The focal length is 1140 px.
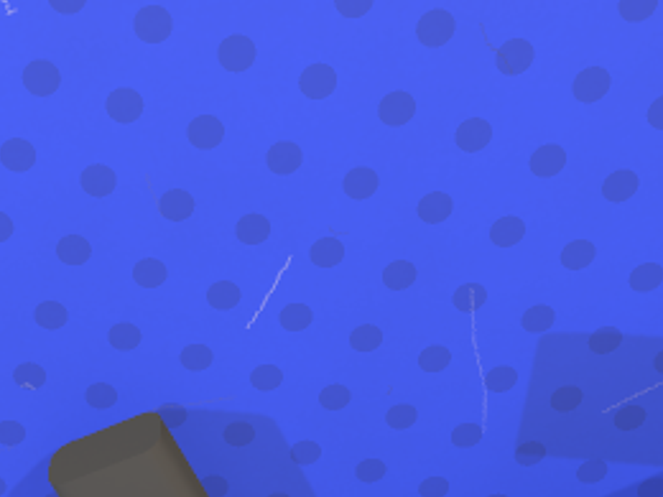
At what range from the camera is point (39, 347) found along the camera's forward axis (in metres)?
0.159

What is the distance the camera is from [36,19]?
0.449 feet

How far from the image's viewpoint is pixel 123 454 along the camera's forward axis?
15.9cm

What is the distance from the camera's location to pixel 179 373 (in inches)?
6.45

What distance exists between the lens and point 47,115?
0.468 ft
